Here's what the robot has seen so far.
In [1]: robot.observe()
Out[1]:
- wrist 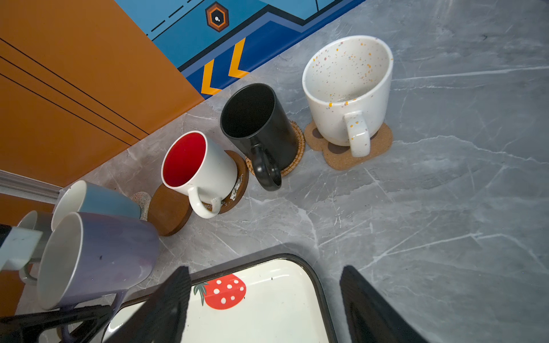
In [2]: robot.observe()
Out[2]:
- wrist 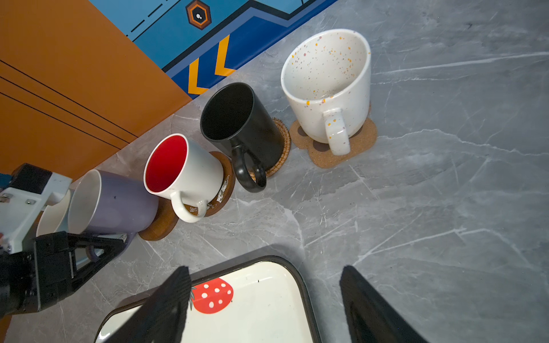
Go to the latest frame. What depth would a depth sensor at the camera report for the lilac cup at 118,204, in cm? 27.5 cm
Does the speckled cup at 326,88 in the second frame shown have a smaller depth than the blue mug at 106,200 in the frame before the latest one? yes
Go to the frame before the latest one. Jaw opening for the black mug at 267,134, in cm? 7.2 cm
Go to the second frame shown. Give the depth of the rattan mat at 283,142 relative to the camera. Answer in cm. 29.7 cm
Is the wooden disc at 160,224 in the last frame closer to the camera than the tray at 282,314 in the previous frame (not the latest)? no
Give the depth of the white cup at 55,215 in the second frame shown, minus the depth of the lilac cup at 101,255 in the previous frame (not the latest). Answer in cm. 13.5 cm
